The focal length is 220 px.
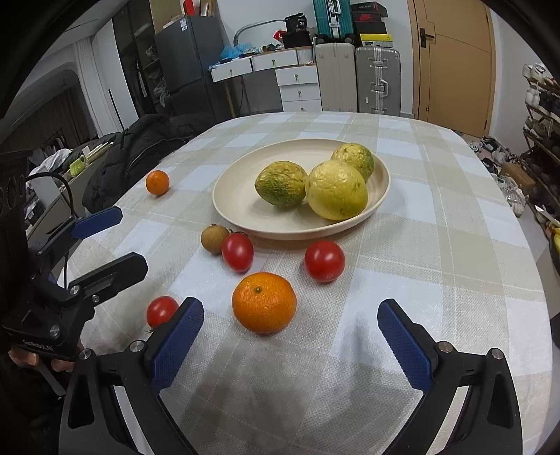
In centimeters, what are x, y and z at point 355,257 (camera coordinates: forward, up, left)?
(17.4, -1.3, -5.4)

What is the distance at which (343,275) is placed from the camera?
0.538ft

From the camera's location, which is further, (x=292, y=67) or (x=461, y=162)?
(x=292, y=67)

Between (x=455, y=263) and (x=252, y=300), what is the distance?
0.173 metres

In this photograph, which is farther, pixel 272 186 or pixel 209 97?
pixel 209 97

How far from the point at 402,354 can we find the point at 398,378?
51 millimetres

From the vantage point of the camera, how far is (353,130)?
0.381m

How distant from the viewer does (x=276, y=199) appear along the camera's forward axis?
0.199 metres

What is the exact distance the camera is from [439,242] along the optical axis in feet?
0.551

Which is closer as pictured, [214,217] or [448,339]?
[448,339]

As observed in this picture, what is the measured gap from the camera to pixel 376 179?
0.758ft

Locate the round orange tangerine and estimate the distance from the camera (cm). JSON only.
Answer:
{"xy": [264, 303], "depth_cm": 12.4}

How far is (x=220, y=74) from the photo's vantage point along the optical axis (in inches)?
68.77

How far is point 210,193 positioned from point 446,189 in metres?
0.320

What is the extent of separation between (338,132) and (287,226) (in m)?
0.285

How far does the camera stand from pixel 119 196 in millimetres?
600

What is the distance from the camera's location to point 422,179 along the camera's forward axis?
0.784ft

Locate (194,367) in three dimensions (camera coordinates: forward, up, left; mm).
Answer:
(126, -91, 69)
